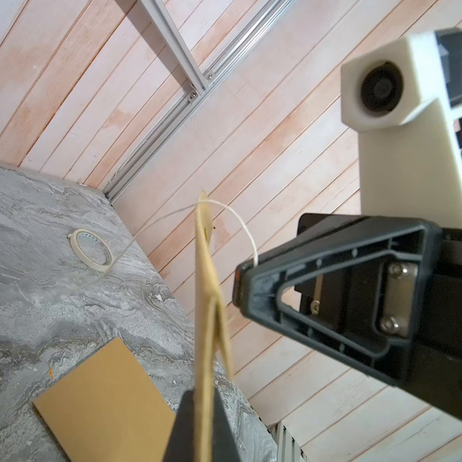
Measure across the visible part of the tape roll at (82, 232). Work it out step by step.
Physical size ~ 8.6 cm
Edges: (74, 232), (108, 266)
Size in the image = sqrt((108 - 74)**2 + (266 - 232)**2) = 48 px
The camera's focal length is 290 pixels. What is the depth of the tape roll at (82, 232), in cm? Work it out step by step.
Depth = focal length * physical size / size in the image = 290 * 8.6 / 48 = 52.0 cm
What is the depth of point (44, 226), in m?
0.489
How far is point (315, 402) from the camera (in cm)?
68.7
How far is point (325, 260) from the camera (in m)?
0.118
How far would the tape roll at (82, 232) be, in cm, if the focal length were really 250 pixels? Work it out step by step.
Depth = focal length * physical size / size in the image = 250 * 8.6 / 48 = 44.8 cm
